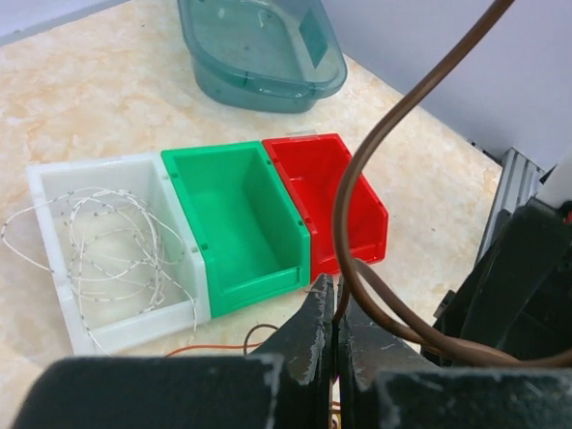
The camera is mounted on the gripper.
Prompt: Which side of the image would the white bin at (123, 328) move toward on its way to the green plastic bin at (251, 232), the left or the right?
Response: right

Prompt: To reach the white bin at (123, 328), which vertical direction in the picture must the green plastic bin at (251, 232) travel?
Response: down

